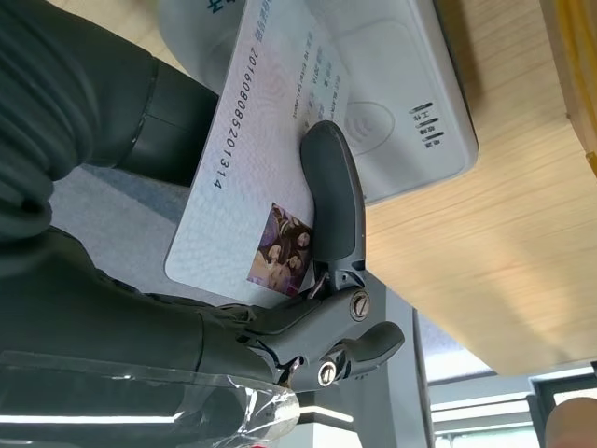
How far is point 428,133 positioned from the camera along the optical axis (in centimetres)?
16.5

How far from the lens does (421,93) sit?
15.1 centimetres

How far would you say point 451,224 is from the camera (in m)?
0.262

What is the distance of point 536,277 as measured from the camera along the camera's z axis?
31.6 centimetres

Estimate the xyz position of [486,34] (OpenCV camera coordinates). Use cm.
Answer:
(7.9, -7.9, 16.1)

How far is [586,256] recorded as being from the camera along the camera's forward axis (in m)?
0.290

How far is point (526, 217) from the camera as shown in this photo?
0.255m

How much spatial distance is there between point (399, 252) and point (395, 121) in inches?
5.83

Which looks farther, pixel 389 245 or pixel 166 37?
pixel 389 245

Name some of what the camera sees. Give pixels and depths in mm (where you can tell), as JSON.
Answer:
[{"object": "ID card", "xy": [255, 168]}, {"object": "white card reader", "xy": [394, 104], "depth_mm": 155}]

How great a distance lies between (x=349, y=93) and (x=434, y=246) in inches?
6.67

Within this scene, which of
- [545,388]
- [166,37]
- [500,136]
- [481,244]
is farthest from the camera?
[545,388]

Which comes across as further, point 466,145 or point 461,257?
point 461,257

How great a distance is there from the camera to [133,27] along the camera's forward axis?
0.547 ft

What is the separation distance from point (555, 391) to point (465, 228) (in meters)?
3.611

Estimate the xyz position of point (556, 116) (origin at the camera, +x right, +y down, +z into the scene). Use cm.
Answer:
(13.0, -5.4, 19.1)

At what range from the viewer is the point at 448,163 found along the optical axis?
17.9cm
